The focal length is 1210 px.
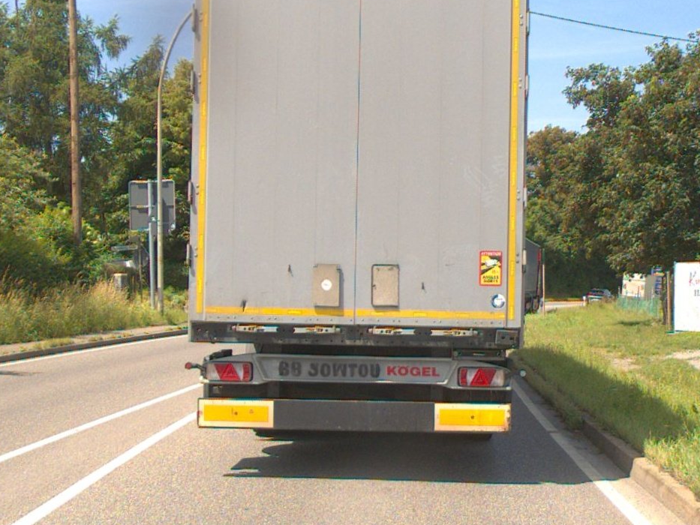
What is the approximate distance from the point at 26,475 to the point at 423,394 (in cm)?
321

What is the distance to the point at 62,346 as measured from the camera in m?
23.6

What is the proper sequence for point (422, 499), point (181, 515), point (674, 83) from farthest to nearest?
point (674, 83)
point (422, 499)
point (181, 515)

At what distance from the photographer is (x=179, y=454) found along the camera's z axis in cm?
1048

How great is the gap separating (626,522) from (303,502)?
86.1 inches

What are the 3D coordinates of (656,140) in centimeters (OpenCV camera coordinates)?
(936, -355, 3667)

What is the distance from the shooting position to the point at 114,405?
47.6 feet

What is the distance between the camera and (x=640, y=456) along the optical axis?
972cm

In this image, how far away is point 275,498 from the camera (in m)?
8.53

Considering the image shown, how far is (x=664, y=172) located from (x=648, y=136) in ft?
3.82

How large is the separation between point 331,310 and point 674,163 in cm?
2799

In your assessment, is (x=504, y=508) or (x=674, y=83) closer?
(x=504, y=508)

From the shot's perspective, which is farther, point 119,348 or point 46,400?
point 119,348

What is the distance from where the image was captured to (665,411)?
1171 cm

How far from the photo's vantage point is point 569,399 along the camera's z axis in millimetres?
13441

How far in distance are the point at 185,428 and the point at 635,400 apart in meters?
4.64

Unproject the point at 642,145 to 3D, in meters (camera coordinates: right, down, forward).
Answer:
(8.57, -3.29, 35.15)

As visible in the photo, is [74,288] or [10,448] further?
[74,288]

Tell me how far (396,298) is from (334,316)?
0.53 meters

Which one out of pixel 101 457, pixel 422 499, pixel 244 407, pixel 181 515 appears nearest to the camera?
pixel 181 515

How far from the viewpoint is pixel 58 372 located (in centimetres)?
1909

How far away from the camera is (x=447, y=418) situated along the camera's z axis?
9.10 meters

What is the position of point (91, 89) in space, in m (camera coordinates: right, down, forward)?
(-8.43, -5.41, 40.13)
